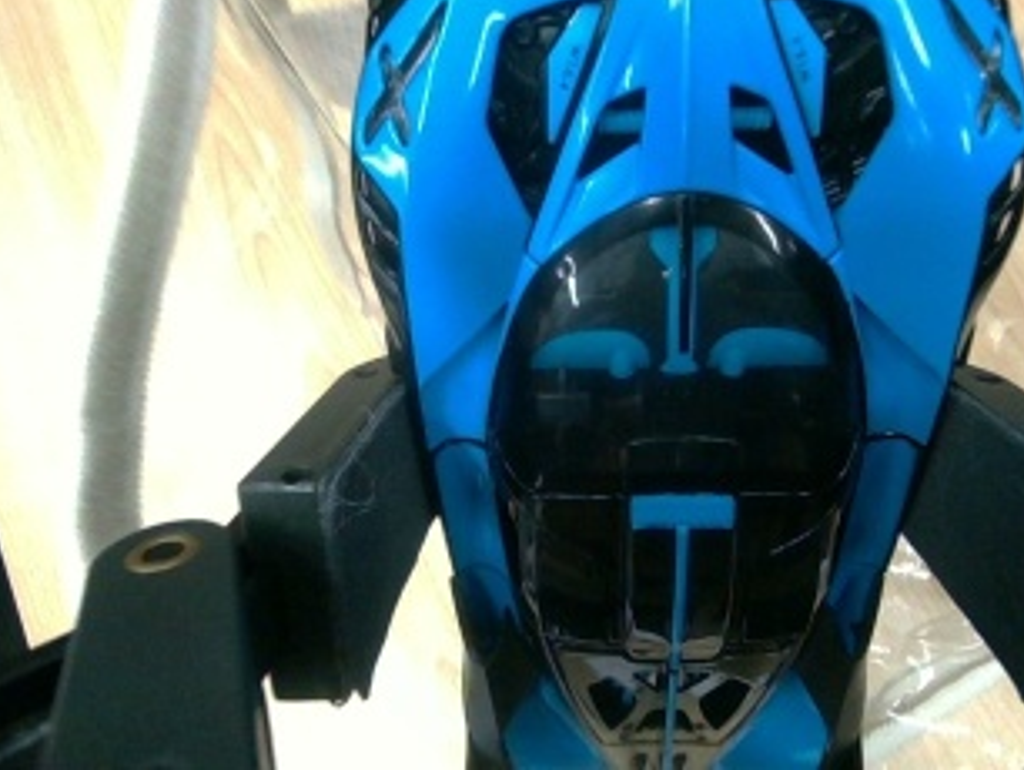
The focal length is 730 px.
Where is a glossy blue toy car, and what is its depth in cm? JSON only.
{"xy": [694, 159], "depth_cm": 7.4}
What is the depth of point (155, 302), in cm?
29.2
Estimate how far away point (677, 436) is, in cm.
8.0
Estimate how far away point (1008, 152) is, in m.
0.07
